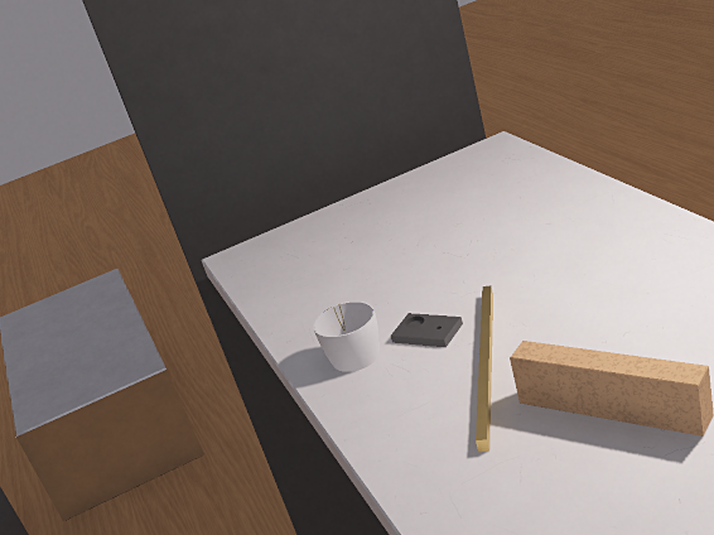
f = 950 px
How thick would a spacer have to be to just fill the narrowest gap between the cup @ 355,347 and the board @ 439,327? 1.4 cm
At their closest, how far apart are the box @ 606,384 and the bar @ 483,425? 2.7 cm
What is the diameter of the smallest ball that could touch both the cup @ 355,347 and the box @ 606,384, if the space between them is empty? 17.6 cm
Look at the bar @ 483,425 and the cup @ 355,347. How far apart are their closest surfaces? 10.8 cm
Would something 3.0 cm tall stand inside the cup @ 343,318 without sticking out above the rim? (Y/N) Y
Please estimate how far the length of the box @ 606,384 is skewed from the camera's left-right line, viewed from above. 34°
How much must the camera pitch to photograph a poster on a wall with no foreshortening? 27°
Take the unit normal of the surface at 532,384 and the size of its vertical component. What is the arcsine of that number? 0°
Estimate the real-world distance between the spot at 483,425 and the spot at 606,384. 11.4 cm
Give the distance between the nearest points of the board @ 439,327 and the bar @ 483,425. 2.3 cm
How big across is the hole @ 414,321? 2.2 cm
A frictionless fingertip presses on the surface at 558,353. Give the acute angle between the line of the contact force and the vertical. 0°
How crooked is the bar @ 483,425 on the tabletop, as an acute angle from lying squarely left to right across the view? 82°
